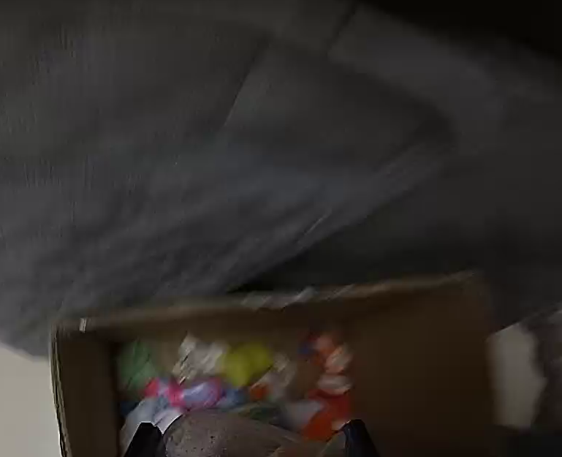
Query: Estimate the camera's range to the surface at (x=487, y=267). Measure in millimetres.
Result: 397
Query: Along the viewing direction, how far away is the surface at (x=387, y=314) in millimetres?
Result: 563
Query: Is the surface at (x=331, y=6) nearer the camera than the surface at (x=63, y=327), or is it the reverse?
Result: surface at (x=331, y=6)
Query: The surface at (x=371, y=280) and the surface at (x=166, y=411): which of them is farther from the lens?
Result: surface at (x=166, y=411)
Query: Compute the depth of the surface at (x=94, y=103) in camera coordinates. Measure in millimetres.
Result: 156
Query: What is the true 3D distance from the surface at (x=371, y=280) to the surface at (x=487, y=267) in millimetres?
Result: 115
